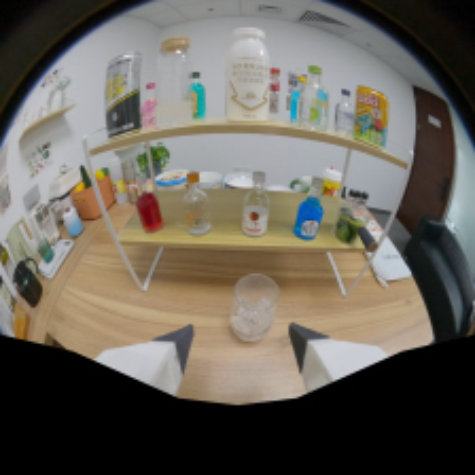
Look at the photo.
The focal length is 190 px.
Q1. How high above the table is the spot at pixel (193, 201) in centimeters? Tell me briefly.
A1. It's 22 centimeters up.

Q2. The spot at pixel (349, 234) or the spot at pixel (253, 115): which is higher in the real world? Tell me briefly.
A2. The spot at pixel (253, 115) is higher.

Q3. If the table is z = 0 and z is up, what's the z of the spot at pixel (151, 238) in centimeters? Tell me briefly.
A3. It's 16 centimeters up.

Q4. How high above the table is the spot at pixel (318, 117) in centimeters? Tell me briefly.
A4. Its height is 35 centimeters.

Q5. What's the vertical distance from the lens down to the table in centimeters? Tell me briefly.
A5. The camera is at 34 centimeters.

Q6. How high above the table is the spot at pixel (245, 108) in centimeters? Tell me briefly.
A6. It's 35 centimeters up.

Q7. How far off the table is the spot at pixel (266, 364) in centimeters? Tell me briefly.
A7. It's 0 centimeters up.

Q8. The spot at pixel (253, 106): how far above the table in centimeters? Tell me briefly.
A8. Its height is 35 centimeters.

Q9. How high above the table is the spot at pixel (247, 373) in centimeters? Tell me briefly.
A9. Its height is 0 centimeters.

